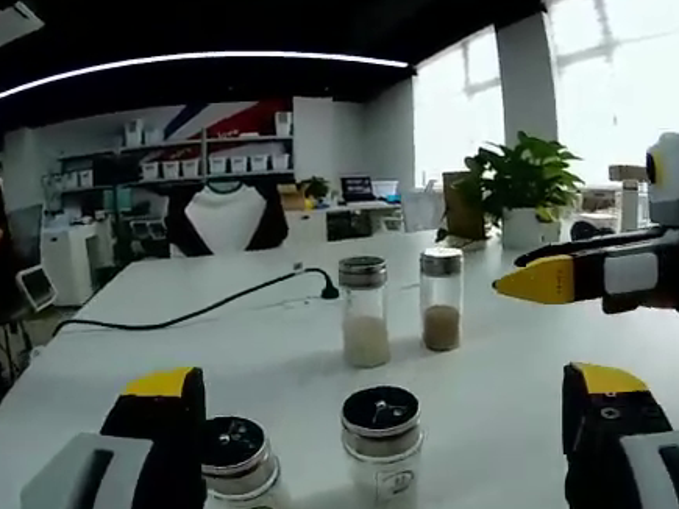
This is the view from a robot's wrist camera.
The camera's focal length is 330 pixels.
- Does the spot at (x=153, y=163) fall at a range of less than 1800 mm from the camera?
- No
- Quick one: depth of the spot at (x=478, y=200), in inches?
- About 38.9 in
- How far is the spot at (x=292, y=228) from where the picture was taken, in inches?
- About 113.7 in
